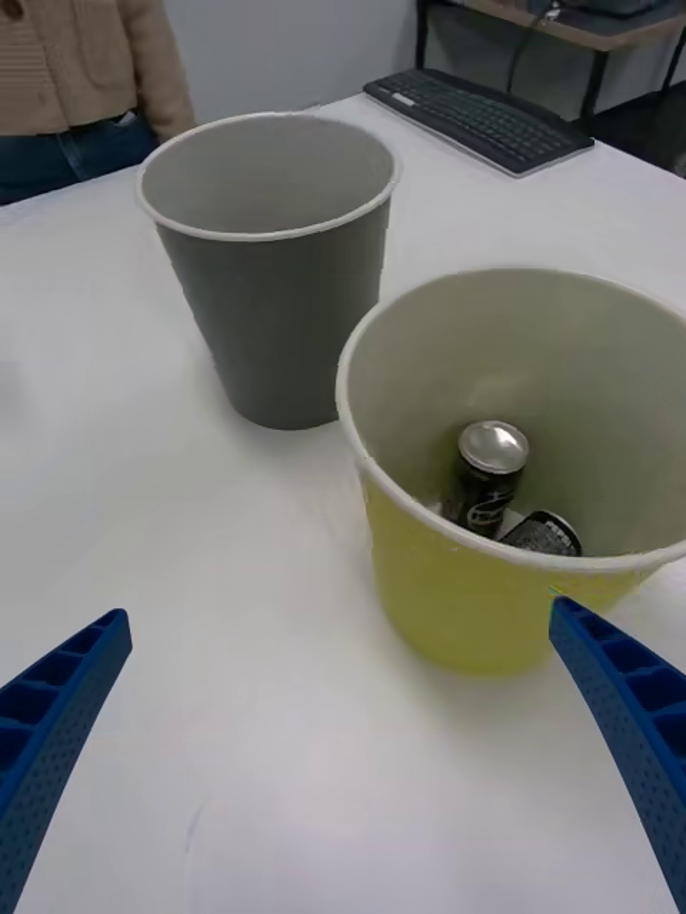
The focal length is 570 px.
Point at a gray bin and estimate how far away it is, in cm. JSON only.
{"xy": [279, 286], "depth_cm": 41.1}
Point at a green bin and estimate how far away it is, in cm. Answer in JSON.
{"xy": [473, 613], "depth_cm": 29.9}
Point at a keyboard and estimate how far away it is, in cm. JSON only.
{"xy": [479, 119], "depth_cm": 93.9}
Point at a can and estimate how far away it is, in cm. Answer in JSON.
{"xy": [540, 534], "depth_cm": 42.4}
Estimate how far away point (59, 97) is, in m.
0.835
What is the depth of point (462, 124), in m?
0.928
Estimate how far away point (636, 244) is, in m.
0.731
